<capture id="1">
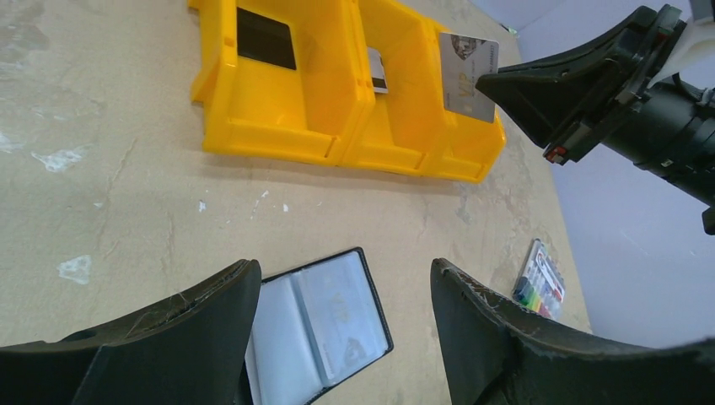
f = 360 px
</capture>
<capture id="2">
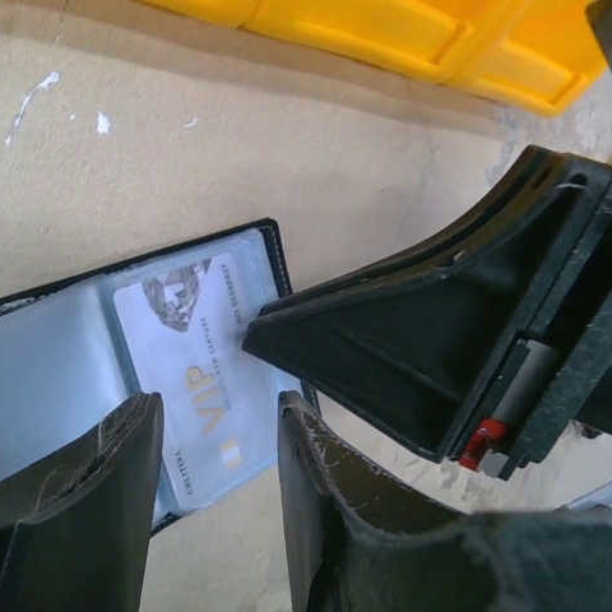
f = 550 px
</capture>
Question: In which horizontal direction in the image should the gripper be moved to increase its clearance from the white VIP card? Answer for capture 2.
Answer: Right

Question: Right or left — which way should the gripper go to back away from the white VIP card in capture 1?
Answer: Left

